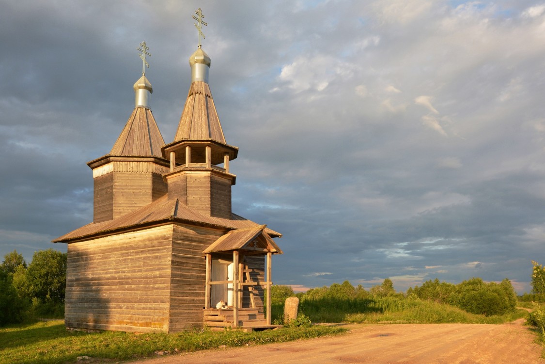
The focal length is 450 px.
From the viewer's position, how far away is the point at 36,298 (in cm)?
3900

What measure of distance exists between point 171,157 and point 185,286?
7.36 meters

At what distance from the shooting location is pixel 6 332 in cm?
2322

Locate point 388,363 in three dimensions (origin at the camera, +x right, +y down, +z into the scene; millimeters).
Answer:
(2849, 4465, 10992)

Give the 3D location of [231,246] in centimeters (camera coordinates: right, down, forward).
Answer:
(-172, 270, 1866)

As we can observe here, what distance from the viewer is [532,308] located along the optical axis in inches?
938

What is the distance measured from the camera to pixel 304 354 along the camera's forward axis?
499 inches

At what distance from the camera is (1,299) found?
88.3 ft

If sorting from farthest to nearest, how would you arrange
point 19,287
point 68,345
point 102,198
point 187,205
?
point 19,287 > point 102,198 > point 187,205 > point 68,345

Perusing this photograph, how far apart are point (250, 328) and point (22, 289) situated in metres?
30.0

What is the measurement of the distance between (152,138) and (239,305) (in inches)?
497

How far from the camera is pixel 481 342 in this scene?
15.2m

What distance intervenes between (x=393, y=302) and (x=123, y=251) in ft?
65.4

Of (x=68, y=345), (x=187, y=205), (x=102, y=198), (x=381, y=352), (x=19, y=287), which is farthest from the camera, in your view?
(x=19, y=287)

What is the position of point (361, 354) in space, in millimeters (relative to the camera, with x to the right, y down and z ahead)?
(2521, 4857, 12633)

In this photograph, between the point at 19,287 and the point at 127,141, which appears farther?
the point at 19,287

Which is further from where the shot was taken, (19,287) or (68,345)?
(19,287)

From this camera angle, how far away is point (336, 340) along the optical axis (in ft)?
53.9

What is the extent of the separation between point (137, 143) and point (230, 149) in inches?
260

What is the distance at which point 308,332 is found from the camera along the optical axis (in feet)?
58.2

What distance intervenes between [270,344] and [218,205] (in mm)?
8638

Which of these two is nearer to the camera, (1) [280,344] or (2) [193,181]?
(1) [280,344]

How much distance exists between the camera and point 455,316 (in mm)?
30156
